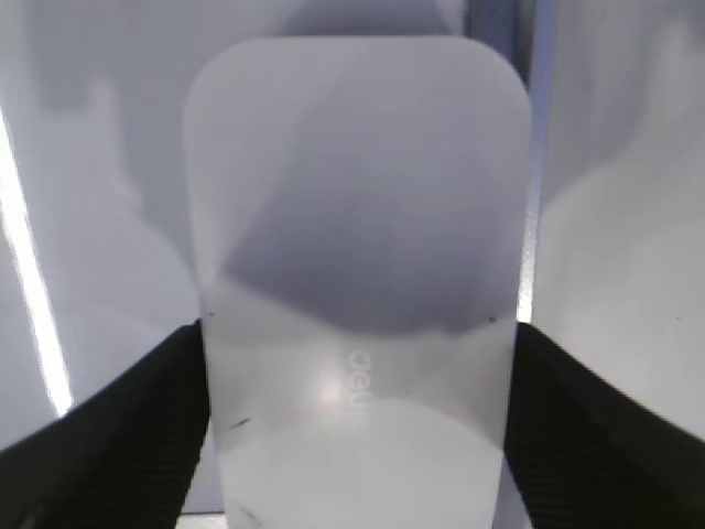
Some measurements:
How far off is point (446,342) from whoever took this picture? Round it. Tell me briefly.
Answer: Roughly 0.10 m.
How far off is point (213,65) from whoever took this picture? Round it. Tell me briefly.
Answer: Roughly 0.09 m.
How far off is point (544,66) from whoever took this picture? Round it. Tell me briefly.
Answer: Roughly 0.13 m.
